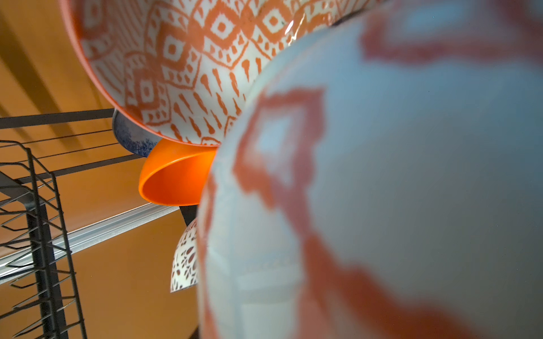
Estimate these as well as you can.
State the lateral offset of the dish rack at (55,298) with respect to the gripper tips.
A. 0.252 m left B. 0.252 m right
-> A
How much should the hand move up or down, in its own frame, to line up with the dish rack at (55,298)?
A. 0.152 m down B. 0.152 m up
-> A
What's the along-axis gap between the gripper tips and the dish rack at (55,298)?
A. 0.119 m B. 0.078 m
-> B
